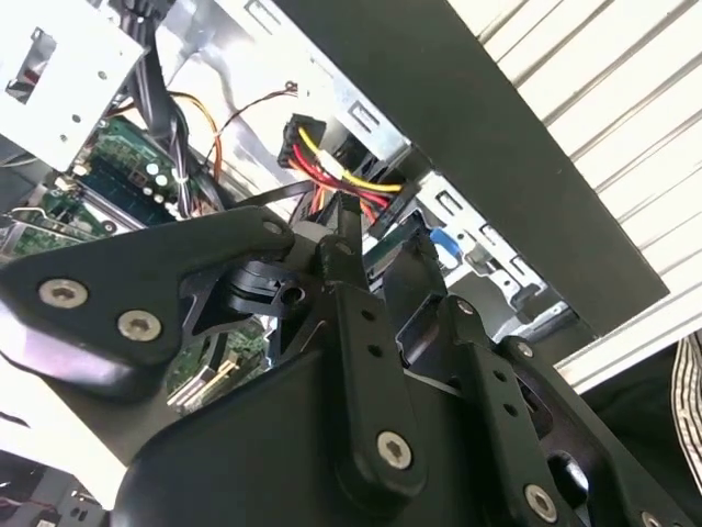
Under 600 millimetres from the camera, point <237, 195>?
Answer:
yes
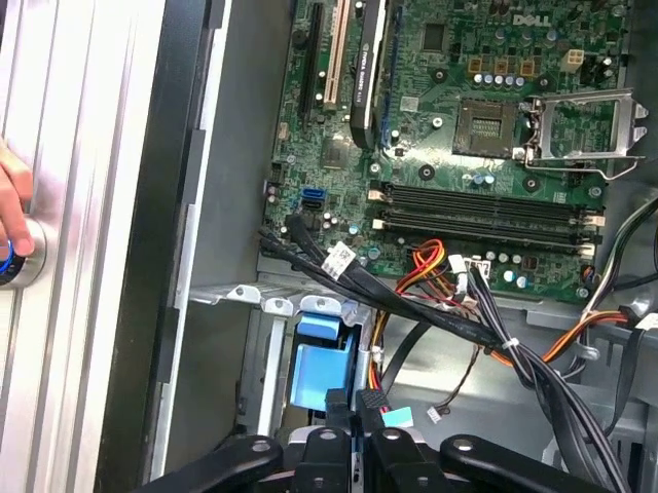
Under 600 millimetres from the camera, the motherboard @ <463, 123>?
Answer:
yes
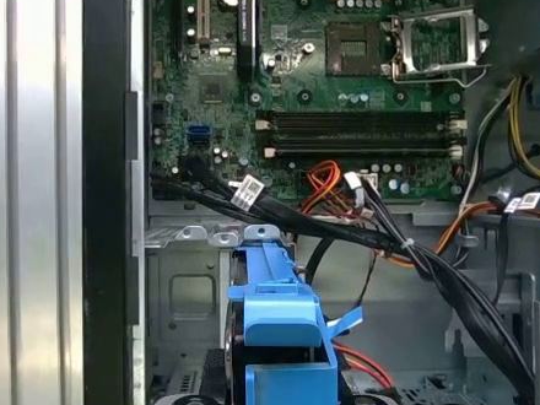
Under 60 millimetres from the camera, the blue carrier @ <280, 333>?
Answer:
no
